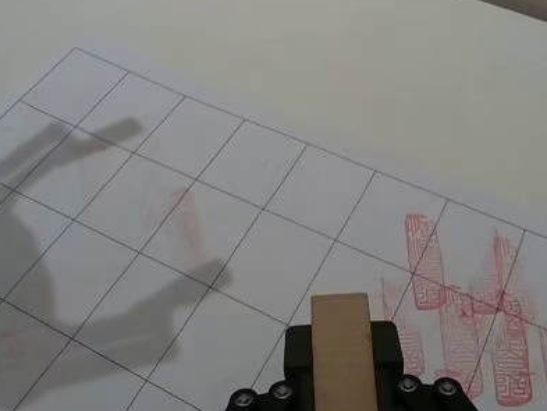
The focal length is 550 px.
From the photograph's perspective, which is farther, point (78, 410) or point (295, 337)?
point (78, 410)

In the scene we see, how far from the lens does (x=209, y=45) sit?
9.76 inches

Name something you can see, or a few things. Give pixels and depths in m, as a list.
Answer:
- small light-brown wooden stamp (343,389): 0.152 m

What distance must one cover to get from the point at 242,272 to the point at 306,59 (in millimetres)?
97

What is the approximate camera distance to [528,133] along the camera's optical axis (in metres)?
0.208

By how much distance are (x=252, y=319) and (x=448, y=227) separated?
8.0cm

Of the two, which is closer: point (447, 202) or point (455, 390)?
point (455, 390)

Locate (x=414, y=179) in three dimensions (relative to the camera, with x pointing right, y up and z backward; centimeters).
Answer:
(5.5, 1.0, -21.0)

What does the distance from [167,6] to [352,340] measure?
181 millimetres

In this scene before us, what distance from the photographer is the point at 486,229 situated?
0.653ft

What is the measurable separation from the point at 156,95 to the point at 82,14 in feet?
0.204

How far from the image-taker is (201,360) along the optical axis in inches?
7.70

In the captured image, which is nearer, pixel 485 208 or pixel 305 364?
pixel 305 364

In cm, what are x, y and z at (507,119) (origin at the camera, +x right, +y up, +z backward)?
(9.4, 3.5, -21.2)

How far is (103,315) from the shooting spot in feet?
0.678

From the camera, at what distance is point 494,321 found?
0.187m

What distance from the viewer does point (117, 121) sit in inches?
9.44

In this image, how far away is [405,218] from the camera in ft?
0.675
